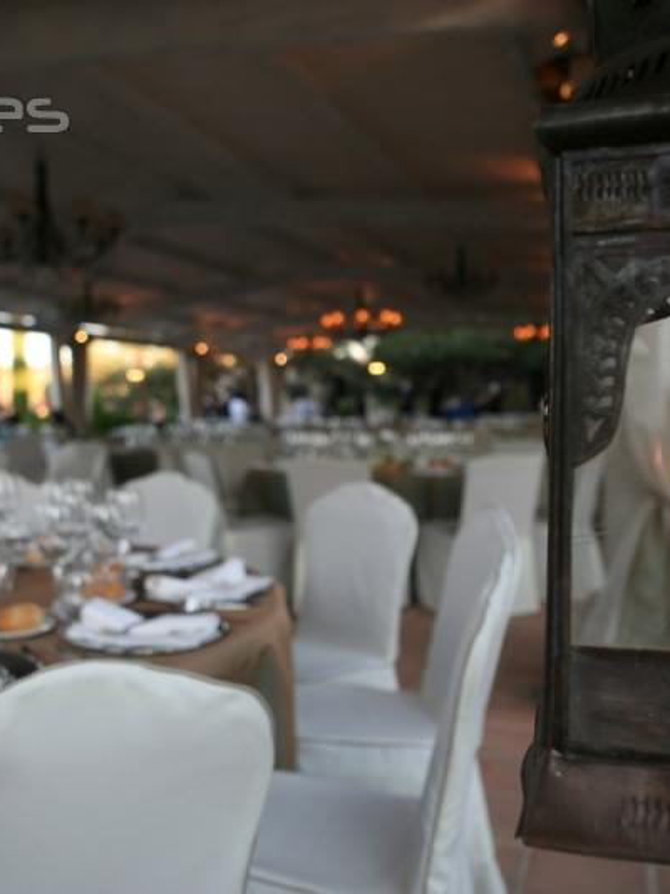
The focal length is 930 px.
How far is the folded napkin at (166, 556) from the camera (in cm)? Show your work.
Edges: (130, 567), (216, 549)
Actual size ~ 27.4 cm
Size in the image = sqrt((216 - 130)**2 + (567 - 549)**2) = 88 px
Depth = focal length * actual size / size in the image = 930 * 27.4 / 88 = 289.6 cm
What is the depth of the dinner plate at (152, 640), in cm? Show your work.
Edges: (65, 634), (224, 634)
Actual size ~ 33.3 cm
Size in the image = 224 - 65 = 159 px
Depth = focal length * actual size / size in the image = 930 * 33.3 / 159 = 194.8 cm
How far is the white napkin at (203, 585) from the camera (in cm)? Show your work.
Edges: (148, 599), (263, 575)
Actual size ~ 31.5 cm
Size in the image = sqrt((263 - 148)**2 + (599 - 575)**2) = 117 px
Depth = focal length * actual size / size in the image = 930 * 31.5 / 117 = 250.4 cm
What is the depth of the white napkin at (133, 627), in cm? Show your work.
Edges: (72, 622), (217, 639)
Actual size ~ 32.1 cm
Size in the image = sqrt((217 - 72)**2 + (639 - 622)**2) = 146 px
Depth = focal length * actual size / size in the image = 930 * 32.1 / 146 = 204.5 cm
